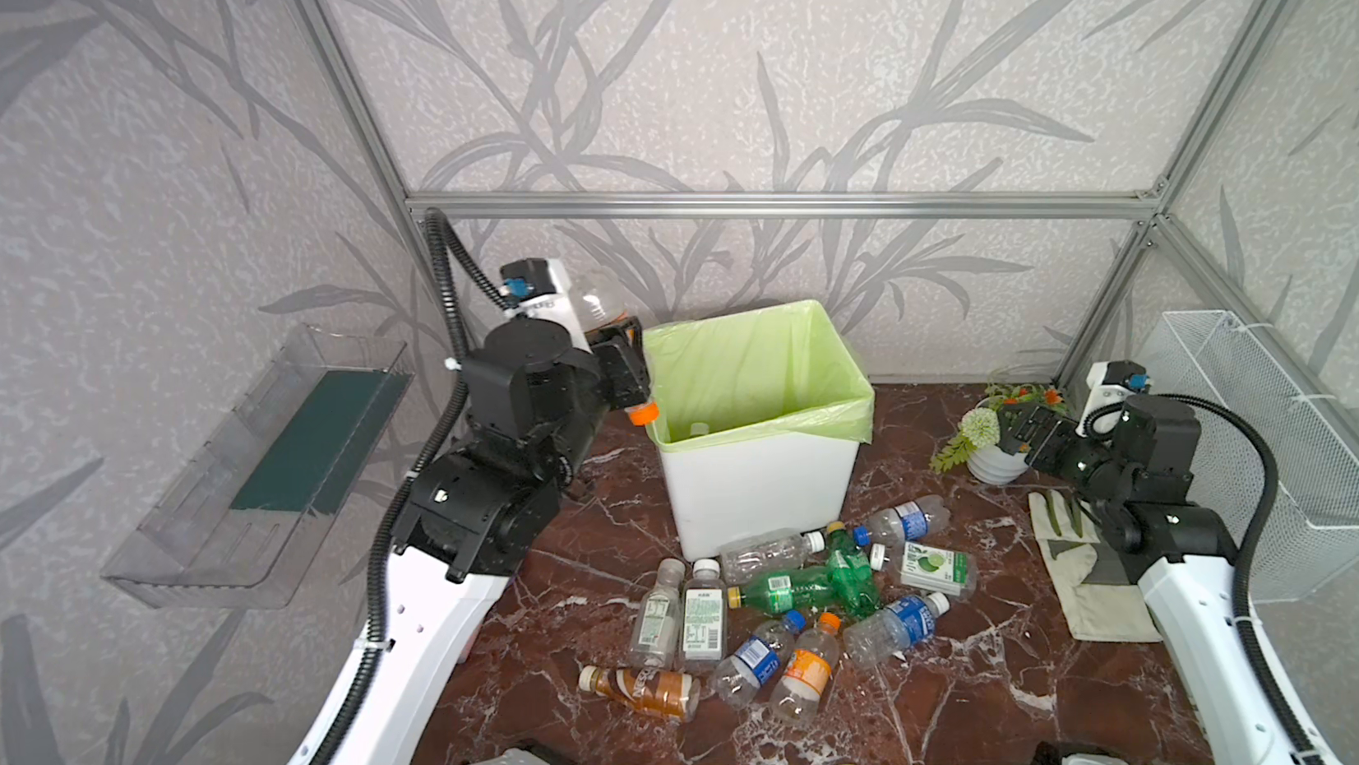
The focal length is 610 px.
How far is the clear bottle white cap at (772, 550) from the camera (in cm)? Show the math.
Physical size ≈ 17.4 cm
Endpoints: (720, 566), (825, 534)
Size in the image = sqrt((825 - 720)^2 + (566 - 534)^2) = 110 px
Distance from the camera = focal length * physical size / size in the image = 610 * 17.4 / 110 = 96.5 cm
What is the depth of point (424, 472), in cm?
40.9
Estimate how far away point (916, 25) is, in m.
0.806
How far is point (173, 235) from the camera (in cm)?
60.1
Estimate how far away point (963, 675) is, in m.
0.865
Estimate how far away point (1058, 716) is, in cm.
83.5
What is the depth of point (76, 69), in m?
0.518
